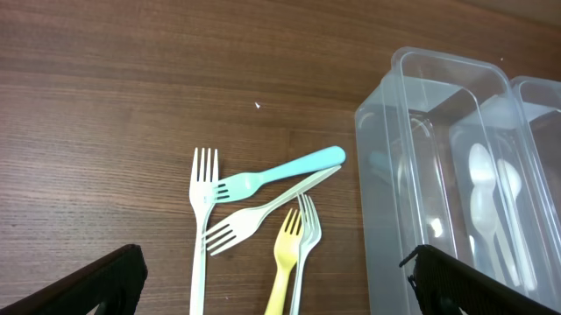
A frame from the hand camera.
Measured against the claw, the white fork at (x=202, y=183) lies left.
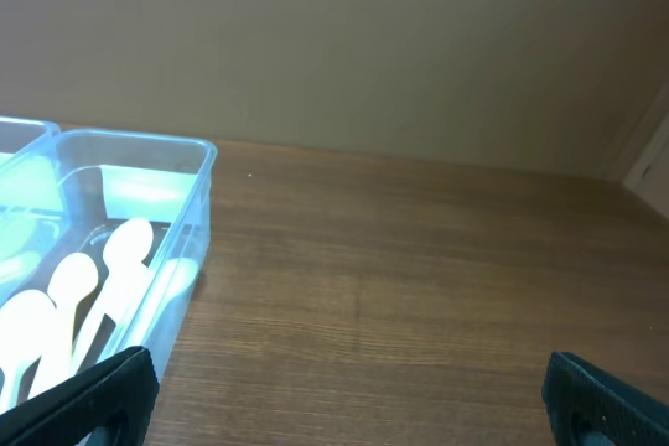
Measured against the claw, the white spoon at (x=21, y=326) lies left.
